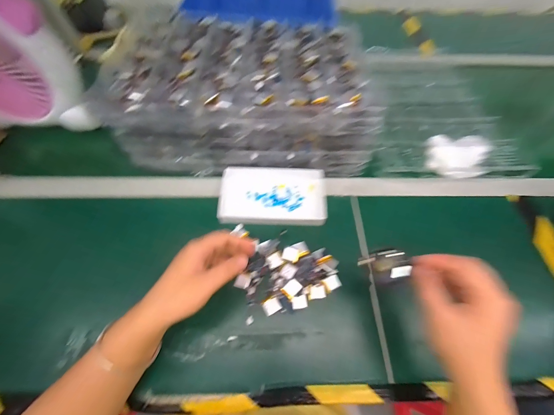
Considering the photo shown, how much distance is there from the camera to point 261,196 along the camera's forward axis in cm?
43.8

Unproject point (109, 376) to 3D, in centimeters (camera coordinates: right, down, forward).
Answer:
(-16.7, 16.9, 23.9)

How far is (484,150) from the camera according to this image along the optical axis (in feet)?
1.64

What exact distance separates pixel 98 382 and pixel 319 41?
1.965 feet

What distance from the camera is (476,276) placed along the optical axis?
0.23 m

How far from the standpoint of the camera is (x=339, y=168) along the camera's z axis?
17.49 inches

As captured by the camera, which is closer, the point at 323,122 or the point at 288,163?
the point at 323,122

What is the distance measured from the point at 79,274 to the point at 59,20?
0.61 metres

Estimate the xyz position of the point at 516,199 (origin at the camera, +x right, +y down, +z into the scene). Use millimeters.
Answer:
(445, -15, 446)

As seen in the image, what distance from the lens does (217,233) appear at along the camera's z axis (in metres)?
0.29

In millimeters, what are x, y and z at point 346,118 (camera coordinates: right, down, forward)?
(108, -139, 371)

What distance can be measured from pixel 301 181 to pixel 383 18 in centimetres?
72.5

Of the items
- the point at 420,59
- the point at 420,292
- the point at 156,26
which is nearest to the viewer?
the point at 420,292

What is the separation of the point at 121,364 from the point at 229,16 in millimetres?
883

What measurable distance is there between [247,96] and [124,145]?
23.0cm

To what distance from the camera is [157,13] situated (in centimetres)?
52.0

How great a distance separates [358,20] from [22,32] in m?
0.83

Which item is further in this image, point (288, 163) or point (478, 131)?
point (478, 131)

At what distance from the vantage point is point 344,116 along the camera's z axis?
1.213 feet

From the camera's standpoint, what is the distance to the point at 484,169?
46.6 cm

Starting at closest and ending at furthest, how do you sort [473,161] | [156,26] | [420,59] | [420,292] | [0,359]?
[420,292], [0,359], [156,26], [473,161], [420,59]

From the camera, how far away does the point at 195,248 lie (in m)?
0.27

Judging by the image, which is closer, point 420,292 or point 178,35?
point 420,292
